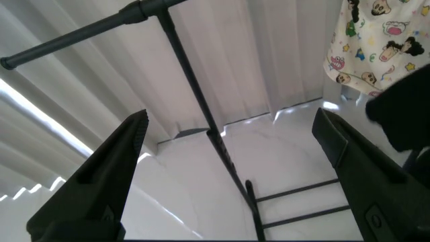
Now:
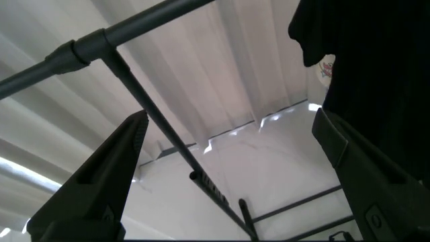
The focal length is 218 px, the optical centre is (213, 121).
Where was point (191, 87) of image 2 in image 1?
[214, 73]
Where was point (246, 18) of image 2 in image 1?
[271, 13]
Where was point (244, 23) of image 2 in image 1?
[269, 18]
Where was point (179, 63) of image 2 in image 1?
[205, 50]
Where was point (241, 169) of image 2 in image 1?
[251, 154]
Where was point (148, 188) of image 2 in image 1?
[163, 164]
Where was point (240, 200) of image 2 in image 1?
[247, 181]
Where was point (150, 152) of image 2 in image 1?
[168, 131]
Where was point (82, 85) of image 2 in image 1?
[119, 60]
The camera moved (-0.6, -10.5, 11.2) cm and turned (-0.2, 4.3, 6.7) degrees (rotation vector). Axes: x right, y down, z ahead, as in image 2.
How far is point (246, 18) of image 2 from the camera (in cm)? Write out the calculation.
Match in image 1: (271, 13)
Lens distortion: small
Without the rotation = (271, 13) rotated by (0.2, -4.3, -6.7) degrees = (241, 9)
Shift in y = 9 - 18 = -9 px, too small to triangulate
Depth: about 105.0 cm
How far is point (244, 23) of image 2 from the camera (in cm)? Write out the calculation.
Match in image 1: (269, 18)
Lens distortion: small
Without the rotation = (269, 18) rotated by (0.2, -4.3, -6.7) degrees = (240, 14)
Shift in y = 14 - 23 = -9 px, too small to triangulate
Depth: about 107.1 cm
